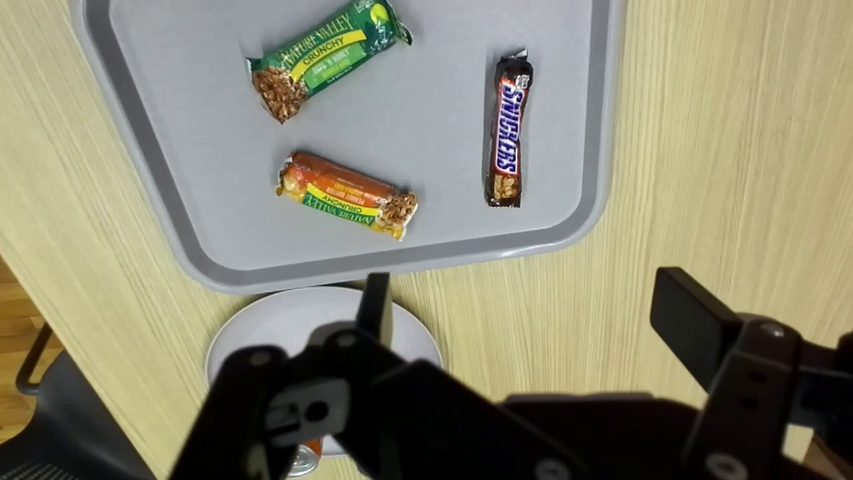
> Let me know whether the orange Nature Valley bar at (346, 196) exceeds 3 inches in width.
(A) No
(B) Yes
A
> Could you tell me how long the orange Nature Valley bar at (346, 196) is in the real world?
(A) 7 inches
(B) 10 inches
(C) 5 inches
C
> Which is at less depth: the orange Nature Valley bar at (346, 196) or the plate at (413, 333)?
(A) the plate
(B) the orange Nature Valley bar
B
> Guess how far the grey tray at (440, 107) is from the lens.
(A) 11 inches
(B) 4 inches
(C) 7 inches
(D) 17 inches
D
